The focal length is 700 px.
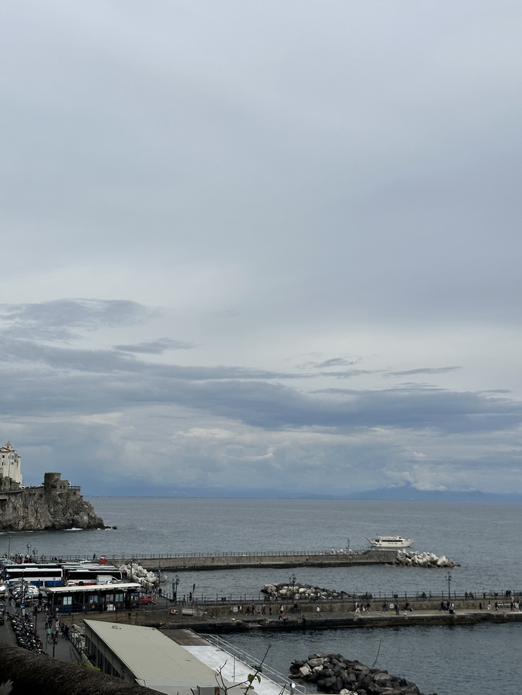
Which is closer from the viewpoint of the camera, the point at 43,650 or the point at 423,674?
the point at 43,650

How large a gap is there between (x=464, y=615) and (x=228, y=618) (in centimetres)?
2346

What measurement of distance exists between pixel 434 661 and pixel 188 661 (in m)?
26.5

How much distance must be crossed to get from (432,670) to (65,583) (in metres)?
37.0

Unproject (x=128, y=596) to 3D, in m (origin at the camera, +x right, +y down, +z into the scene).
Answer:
(-11.90, 22.30, 62.25)

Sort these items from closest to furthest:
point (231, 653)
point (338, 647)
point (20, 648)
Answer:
point (20, 648), point (231, 653), point (338, 647)

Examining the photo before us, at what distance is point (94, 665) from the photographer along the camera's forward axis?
127 ft

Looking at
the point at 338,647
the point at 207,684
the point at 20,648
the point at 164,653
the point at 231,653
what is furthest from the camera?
the point at 338,647

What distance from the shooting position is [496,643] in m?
61.3

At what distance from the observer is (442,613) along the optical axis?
2689 inches

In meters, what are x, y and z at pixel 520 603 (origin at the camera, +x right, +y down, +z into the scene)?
(27.18, 26.82, 72.69)

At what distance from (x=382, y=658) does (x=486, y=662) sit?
846 centimetres

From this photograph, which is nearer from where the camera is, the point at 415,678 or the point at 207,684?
the point at 207,684

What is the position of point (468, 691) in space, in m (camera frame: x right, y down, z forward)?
(14.16, 23.47, 47.41)

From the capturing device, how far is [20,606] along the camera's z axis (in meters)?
59.7

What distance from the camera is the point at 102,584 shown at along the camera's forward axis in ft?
212

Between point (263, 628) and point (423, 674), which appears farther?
point (263, 628)

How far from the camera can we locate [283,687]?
32.9 meters

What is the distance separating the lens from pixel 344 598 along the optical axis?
7431 centimetres

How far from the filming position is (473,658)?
55.5 meters

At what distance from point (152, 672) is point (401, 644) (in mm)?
33231

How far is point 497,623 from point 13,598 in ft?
153

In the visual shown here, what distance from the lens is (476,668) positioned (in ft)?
174
